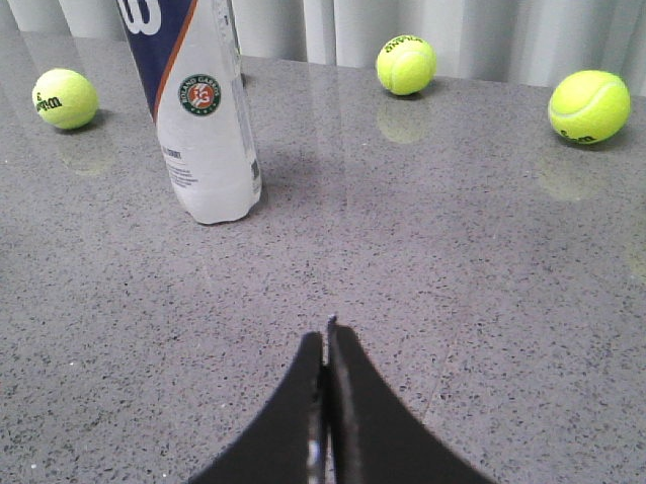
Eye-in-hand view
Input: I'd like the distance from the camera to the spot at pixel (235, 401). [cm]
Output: around 29.0 cm
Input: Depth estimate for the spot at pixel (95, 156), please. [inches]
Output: around 21.0 in
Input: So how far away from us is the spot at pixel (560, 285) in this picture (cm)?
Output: around 34.4 cm
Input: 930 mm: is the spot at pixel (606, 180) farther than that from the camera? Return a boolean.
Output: false
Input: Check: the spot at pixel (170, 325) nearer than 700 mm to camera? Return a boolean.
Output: true
